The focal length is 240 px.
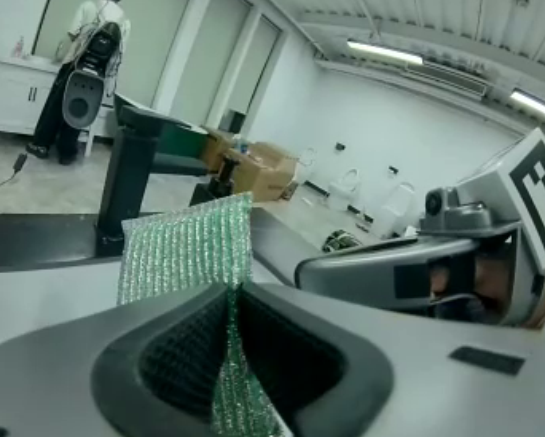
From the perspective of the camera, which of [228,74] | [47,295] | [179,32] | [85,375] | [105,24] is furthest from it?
[228,74]

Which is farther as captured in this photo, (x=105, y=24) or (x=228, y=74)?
(x=228, y=74)

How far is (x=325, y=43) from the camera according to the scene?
3.86 meters

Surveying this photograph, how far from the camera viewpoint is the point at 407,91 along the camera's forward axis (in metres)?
3.65

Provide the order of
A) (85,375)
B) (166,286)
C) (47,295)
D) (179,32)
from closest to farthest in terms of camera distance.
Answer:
(85,375)
(166,286)
(47,295)
(179,32)

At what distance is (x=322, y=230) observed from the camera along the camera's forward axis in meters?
3.09

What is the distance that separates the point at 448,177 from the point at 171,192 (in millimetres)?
4009

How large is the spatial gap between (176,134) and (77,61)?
1.33 m

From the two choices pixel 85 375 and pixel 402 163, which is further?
pixel 402 163

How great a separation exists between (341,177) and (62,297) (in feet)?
14.15

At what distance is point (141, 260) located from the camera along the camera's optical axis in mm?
120

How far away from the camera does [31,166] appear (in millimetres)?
1247

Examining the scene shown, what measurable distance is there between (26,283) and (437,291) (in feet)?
1.19

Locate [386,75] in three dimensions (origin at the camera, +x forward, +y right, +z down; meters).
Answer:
(3.510, 2.021, -2.290)

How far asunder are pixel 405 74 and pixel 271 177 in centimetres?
290.2

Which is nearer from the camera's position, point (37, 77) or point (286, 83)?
point (37, 77)

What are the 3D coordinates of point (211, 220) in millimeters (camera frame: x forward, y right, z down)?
(130, -33, 2)

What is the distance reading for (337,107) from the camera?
4.34 metres

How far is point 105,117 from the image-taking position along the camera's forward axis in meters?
2.10

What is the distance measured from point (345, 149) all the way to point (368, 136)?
0.49m

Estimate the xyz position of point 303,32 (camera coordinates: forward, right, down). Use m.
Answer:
(3.400, 0.661, -3.134)

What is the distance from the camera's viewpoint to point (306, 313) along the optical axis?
0.273 feet

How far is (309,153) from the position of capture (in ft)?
14.93
